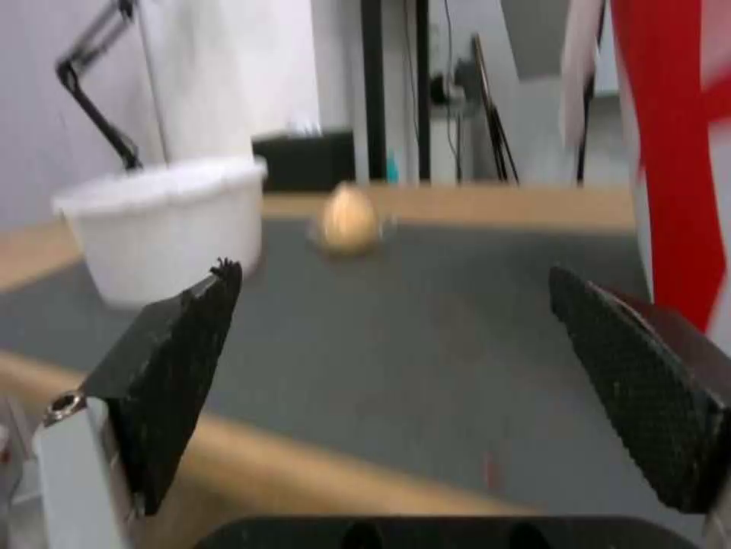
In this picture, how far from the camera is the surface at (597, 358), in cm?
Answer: 10 centimeters
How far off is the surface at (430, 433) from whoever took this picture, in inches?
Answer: 10 inches
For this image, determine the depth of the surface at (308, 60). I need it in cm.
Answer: 90 centimeters
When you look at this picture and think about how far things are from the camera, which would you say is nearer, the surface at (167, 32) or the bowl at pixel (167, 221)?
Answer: the bowl at pixel (167, 221)
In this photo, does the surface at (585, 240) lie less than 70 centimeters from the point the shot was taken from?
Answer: yes
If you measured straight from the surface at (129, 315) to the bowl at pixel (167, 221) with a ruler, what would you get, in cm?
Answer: 12 centimeters
